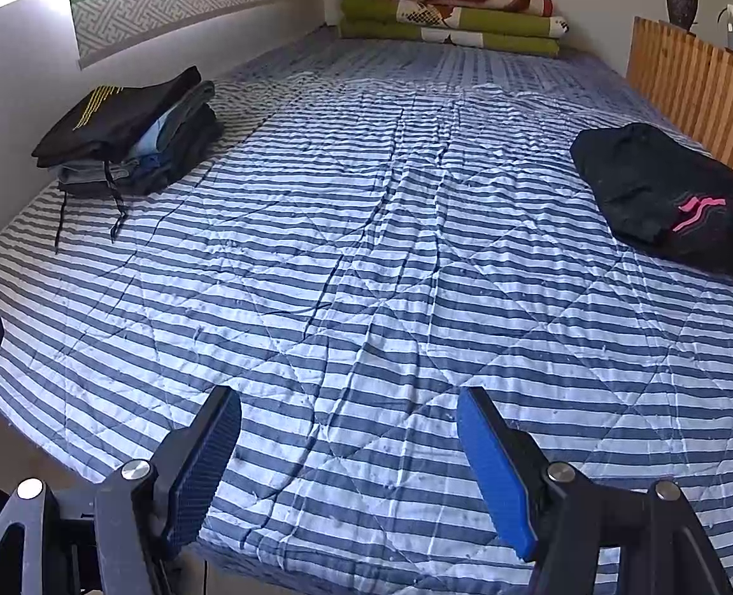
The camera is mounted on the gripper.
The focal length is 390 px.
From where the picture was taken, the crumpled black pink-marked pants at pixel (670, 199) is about 0.421 m away.
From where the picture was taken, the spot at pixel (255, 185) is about 0.497 m away.
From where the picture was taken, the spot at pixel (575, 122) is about 0.636 m away.
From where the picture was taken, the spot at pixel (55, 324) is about 0.337 m away.
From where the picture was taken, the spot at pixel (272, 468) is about 0.243 m away.
